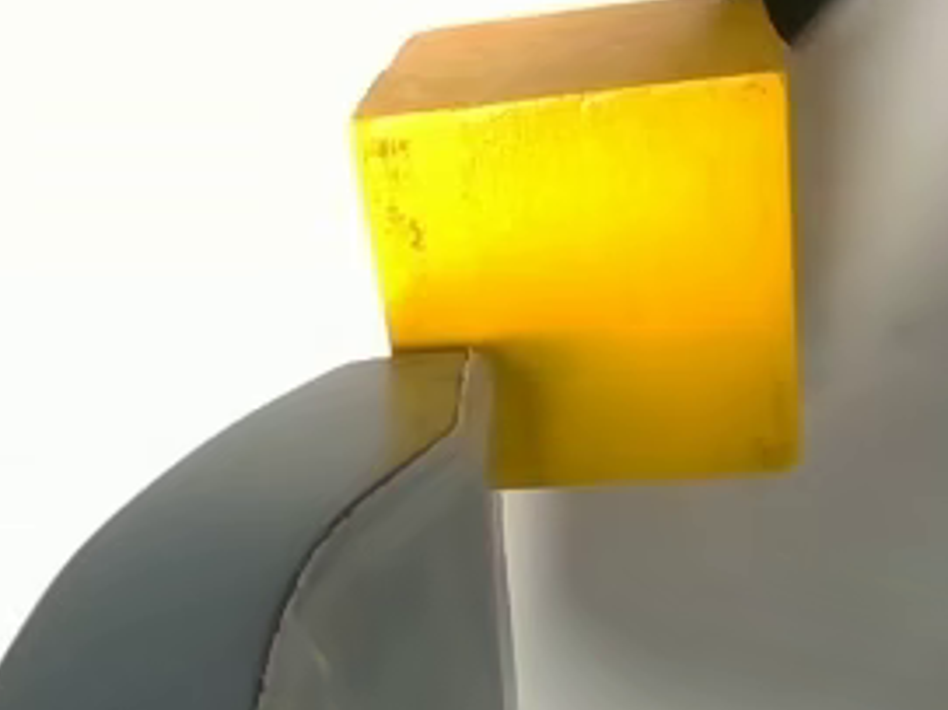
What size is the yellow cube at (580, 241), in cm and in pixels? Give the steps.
Real span ≈ 4.9 cm
Edge pixels: (564, 14), (597, 481)
Span in pixels = √((597 - 564)² + (481 - 14)²) = 468 px
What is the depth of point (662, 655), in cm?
19.5
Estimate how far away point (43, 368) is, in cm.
18.2
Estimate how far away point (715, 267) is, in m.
0.123
